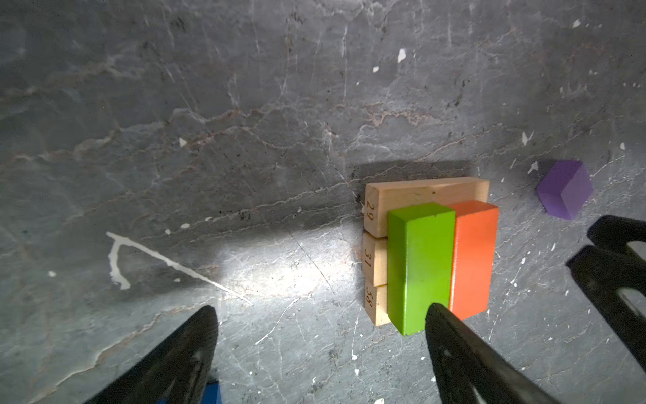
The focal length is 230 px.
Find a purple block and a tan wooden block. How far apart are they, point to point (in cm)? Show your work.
Purple block: at (564, 190), depth ≈ 15.8 cm
Tan wooden block: at (375, 246), depth ≈ 11.9 cm
Gap in the image plane ≈ 14.3 cm
Depth gap = 15.8 − 11.9 = 3.9 cm
Total distance = √(gap in the image plane² + depth gap²) = √(14.3² + 3.9²) = 14.8 cm
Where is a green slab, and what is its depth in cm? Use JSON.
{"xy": [422, 225], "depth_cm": 10.7}
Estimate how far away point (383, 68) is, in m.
0.115
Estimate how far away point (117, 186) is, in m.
0.091
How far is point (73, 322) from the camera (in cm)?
9.6
